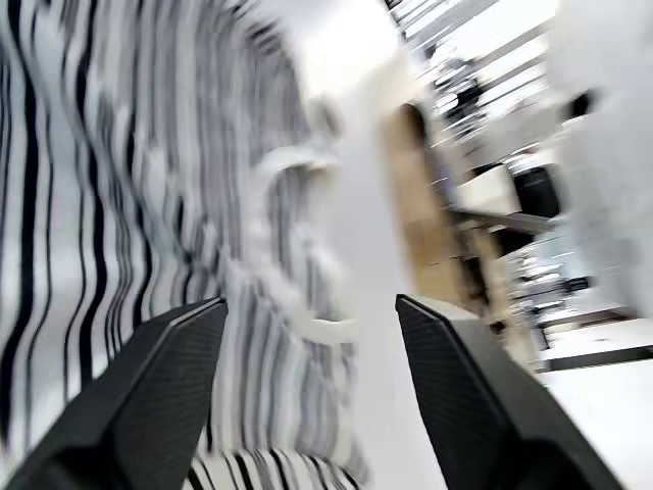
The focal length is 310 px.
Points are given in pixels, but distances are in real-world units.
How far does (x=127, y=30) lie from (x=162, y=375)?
0.178m

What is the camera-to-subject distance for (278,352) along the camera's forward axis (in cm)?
17.8

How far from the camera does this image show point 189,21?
19.0 centimetres

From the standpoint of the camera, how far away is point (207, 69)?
0.631 ft

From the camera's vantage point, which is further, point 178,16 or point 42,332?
point 178,16

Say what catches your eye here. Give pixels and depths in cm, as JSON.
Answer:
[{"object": "striped cloth", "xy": [103, 153], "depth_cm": 12.7}]

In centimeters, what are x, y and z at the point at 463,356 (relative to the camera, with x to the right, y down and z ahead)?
(3.0, 1.9, 6.6)

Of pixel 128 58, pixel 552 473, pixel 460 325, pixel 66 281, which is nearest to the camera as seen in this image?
pixel 552 473

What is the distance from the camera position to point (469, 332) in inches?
2.78

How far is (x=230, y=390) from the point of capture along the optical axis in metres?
0.148

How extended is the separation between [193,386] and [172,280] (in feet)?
0.234

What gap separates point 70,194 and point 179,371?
9.1 centimetres

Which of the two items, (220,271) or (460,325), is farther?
(220,271)

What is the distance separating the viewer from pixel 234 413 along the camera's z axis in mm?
146

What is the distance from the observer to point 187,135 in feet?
0.541

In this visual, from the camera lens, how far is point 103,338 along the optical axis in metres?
0.109

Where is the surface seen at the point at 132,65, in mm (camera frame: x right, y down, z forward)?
(-93, -98, 150)
